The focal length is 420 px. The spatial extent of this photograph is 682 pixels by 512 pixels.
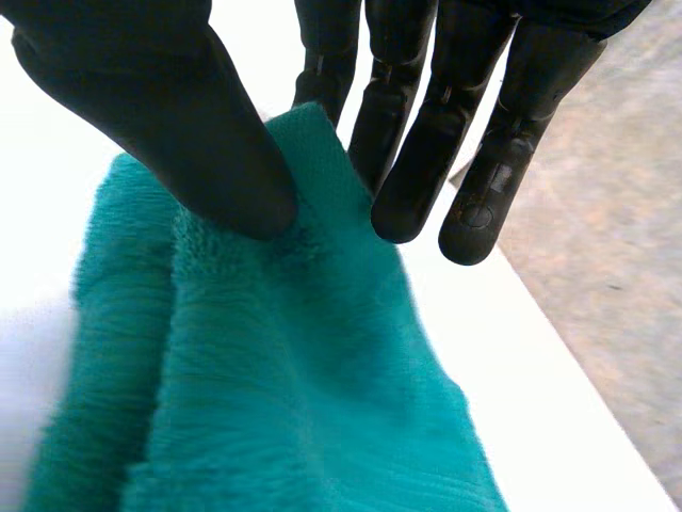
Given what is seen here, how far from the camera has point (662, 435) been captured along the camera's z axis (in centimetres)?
48.5

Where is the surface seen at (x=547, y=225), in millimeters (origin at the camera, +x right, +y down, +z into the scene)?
(339, -43, 675)

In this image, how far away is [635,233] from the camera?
575mm

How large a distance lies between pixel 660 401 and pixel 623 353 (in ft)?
0.212

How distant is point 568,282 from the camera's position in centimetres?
62.0

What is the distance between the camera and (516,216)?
0.722m

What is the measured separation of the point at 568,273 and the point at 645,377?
168 millimetres

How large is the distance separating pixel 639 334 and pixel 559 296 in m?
0.113

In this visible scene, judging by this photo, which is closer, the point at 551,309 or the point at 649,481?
the point at 649,481

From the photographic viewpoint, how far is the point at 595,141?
66.2 cm

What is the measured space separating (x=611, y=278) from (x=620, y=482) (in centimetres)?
27.6

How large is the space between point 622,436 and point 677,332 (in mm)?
144

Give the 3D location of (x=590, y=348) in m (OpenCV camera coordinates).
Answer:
(0.347, 0.131, 0.570)

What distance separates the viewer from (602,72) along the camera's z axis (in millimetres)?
692

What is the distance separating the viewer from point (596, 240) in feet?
2.002

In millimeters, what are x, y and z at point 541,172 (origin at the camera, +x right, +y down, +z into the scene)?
(349, -137, 713)

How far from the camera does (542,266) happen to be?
2.155ft

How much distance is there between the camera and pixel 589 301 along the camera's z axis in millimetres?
590

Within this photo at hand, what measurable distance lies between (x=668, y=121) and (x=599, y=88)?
5.19 inches

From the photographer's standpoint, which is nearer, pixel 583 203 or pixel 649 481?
pixel 649 481

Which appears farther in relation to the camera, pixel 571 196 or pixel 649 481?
pixel 571 196
